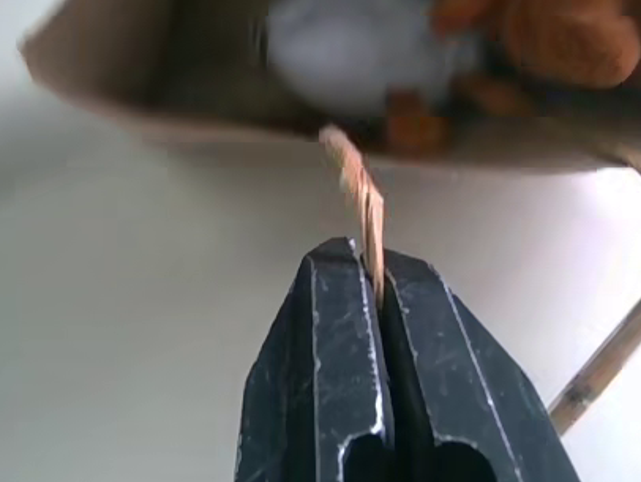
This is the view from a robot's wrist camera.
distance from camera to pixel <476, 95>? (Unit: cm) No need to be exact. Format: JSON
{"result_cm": 19}

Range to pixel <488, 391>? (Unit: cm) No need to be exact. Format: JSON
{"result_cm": 6}

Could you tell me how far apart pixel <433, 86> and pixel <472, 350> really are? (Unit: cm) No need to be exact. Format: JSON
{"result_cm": 14}

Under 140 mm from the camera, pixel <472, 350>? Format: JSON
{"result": true}

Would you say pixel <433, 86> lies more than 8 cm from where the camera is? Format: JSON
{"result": true}

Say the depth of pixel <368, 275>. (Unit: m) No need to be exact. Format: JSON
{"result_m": 0.08}

